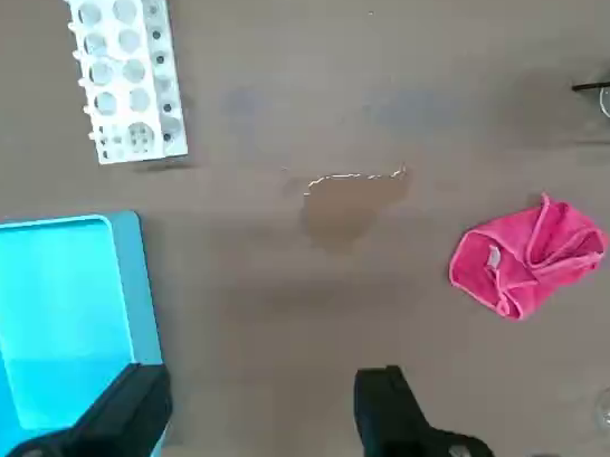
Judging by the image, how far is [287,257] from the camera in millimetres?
558

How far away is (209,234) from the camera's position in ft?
1.810

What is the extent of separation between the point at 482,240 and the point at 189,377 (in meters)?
0.430

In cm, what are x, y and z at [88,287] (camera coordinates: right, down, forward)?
(-28.8, 7.9, 56.3)

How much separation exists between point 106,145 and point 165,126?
0.328 ft

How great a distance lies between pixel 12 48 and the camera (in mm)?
508

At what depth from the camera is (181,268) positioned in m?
0.560

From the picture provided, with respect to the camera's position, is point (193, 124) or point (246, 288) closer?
point (193, 124)

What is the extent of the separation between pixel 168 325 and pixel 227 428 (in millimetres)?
173

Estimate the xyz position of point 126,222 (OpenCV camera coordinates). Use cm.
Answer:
(-21.0, -0.6, 50.2)

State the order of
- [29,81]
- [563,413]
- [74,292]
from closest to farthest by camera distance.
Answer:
[29,81], [74,292], [563,413]

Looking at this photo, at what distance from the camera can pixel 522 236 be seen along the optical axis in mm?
545

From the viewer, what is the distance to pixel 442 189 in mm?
545

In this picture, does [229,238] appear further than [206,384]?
No

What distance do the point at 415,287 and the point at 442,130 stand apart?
0.202m

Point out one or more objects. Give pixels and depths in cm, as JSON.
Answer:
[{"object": "spilled liquid", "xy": [352, 200], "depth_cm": 54.6}, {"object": "storage box", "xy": [39, 323], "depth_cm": 57.2}]

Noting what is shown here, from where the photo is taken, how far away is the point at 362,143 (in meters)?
0.533

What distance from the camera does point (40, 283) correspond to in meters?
0.562
